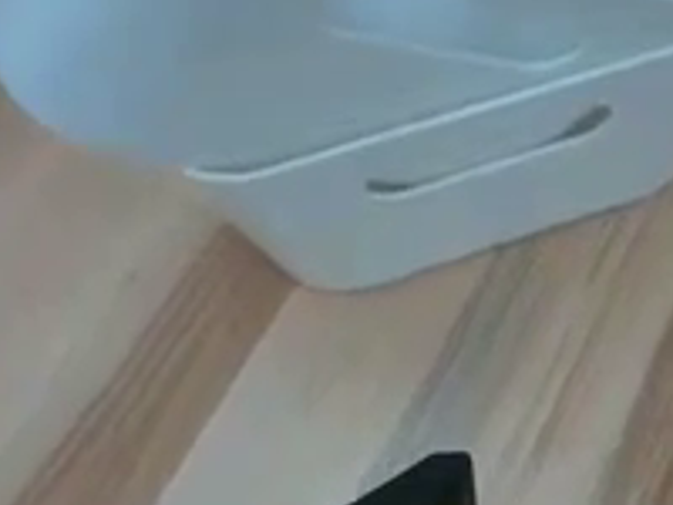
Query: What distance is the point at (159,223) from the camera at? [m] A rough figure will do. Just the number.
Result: 0.33
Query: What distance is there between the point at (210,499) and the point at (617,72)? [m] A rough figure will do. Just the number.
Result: 0.15
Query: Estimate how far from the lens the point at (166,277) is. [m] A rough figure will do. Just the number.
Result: 0.32
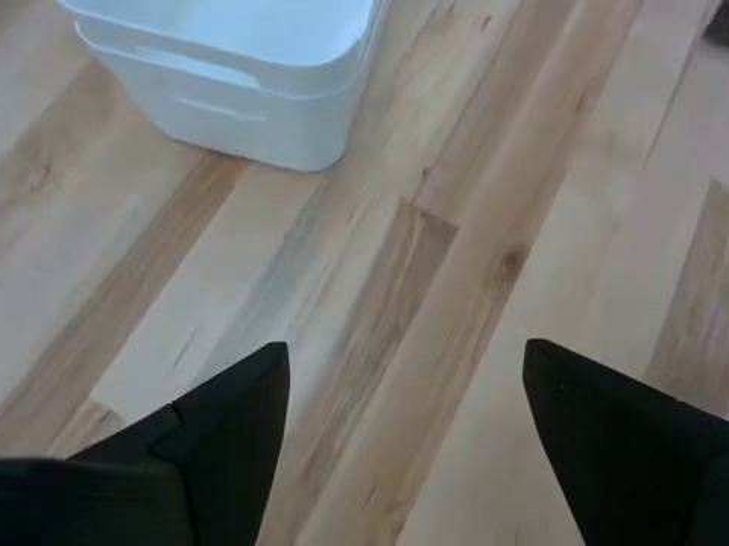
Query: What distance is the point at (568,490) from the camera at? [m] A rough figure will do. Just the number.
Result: 0.09
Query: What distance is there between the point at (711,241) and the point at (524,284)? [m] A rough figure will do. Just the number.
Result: 0.13
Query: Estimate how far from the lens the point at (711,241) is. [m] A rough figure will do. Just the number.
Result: 0.31
